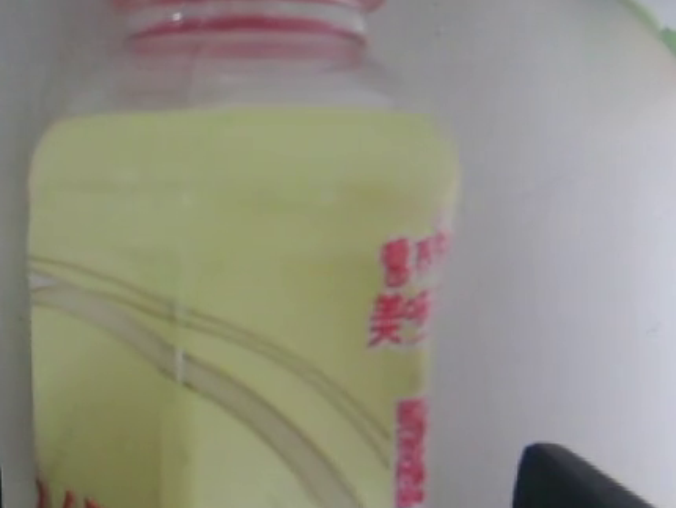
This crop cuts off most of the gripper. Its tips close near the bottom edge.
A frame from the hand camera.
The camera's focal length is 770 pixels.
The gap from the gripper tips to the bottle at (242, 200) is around 5 cm.
